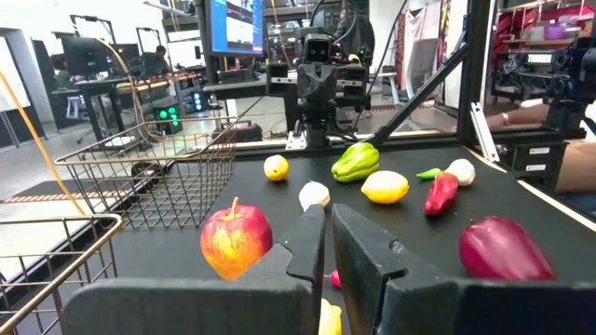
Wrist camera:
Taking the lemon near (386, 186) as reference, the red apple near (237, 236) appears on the left side in the photo.
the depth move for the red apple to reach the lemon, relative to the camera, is farther
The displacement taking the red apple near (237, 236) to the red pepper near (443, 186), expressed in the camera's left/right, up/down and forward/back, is 28 cm right, 4 cm up and 15 cm forward.
